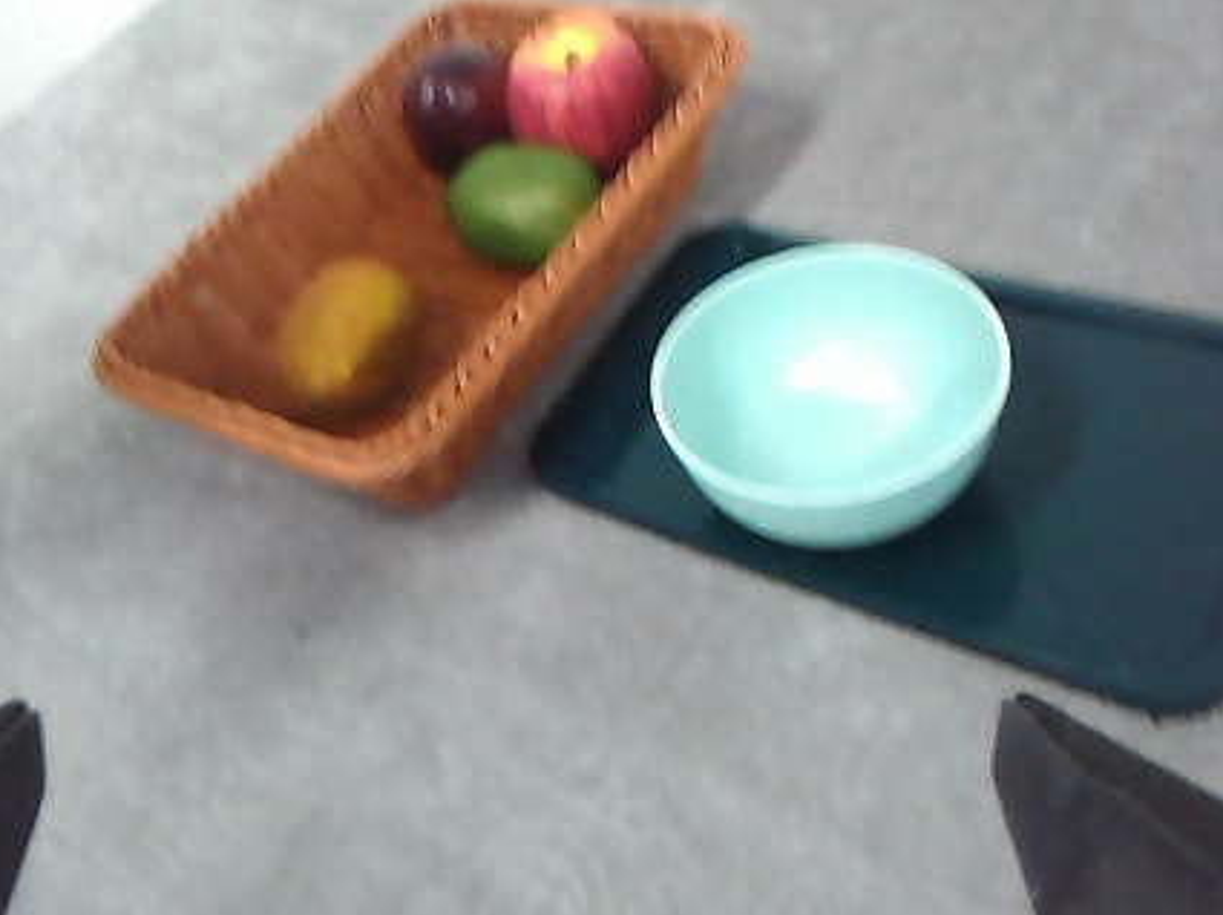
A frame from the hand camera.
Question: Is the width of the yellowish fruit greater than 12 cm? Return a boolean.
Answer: false

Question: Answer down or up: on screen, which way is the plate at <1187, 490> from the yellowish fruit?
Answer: down

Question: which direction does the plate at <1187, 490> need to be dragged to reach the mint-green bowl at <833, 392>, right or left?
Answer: left

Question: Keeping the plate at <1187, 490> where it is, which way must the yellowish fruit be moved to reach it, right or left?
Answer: right

